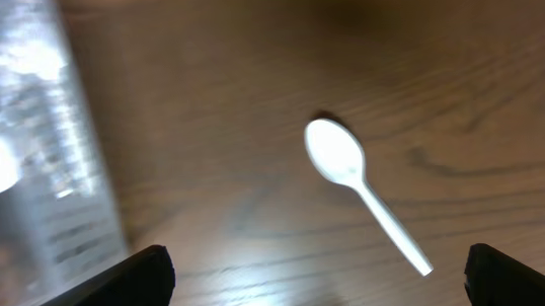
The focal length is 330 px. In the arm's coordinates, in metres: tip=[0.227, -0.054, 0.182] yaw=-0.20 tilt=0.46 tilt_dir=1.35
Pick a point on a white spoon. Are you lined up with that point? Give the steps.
White spoon: pixel (334, 149)
Going straight down, the gripper lands at: (312, 197)
Offset right in the picture ≈ 0.020 m
Offset up in the picture ≈ 0.043 m
Picture right, in the arm's axes = (cos(yaw), sin(yaw)) = (cos(-0.20), sin(-0.20)) = (0.980, -0.199)
Picture up, in the arm's axes = (-sin(yaw), cos(yaw)) = (0.199, 0.980)
Move = offset right · picture right + offset up · picture up = 0.020 · (0.980, -0.199) + 0.043 · (0.199, 0.980) = (0.028, 0.038) m
New position = tip + move = (0.227, -0.054) + (0.028, 0.038) = (0.255, -0.016) m
Distance to move = √(0.028² + 0.038²) = 0.047 m
Lined up (within 0.02 m)? 0.047 ≥ 0.02, so no
